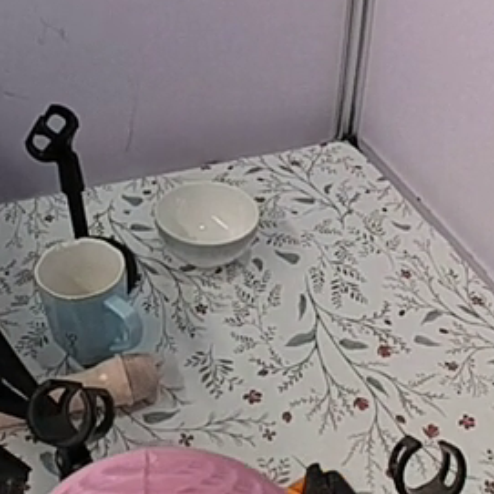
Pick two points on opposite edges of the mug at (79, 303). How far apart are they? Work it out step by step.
Actual span ≈ 7.9 cm
Opposite edges: (45, 314), (127, 288)
Span in pixels = sqrt((127 - 45)^2 + (314 - 288)^2) = 86 px
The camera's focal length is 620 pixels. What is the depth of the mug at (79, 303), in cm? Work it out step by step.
Depth = focal length * actual span / span in pixels = 620 * 7.9 / 86 = 57.0 cm
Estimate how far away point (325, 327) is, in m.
0.63
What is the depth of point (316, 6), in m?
0.87
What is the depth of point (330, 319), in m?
0.64
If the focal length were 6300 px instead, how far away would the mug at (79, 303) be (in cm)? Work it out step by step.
Depth = focal length * actual span / span in pixels = 6300 * 7.9 / 86 = 578.7 cm
